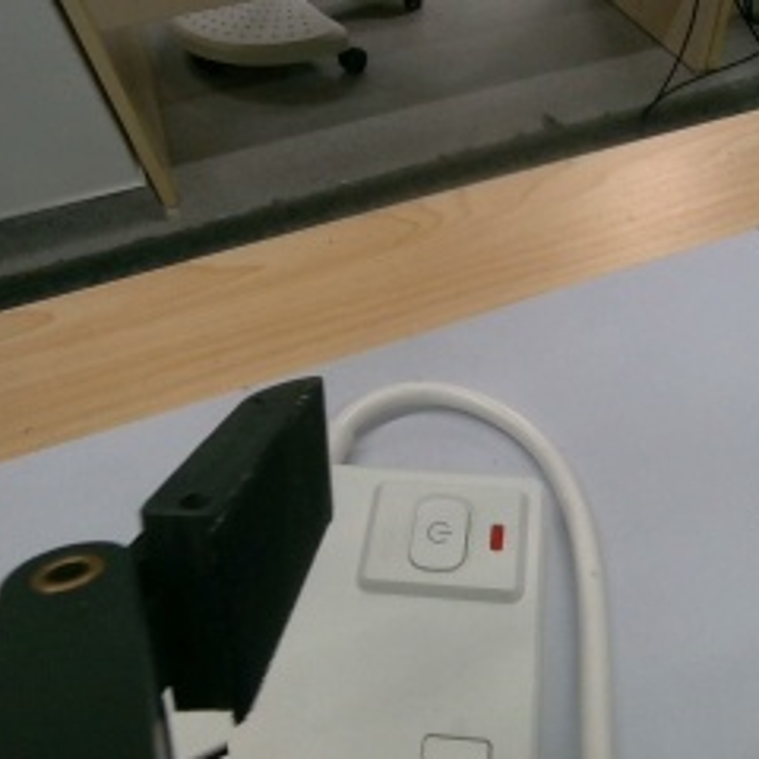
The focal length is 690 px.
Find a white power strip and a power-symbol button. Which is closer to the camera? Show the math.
White power strip: at (403, 672), depth ~ 14.8 cm
Power-symbol button: at (441, 510), depth ~ 16.9 cm
Depths: 14.8 < 16.9
Answer: white power strip
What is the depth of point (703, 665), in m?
0.171
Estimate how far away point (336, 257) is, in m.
0.299
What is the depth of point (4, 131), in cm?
108.5
